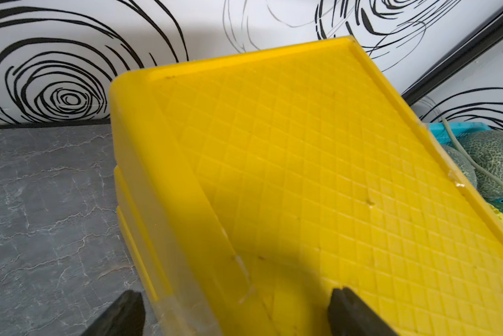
Say whether the yellow chest at (326, 163) is less than 9cm from the pincer tips. (yes/no)
yes
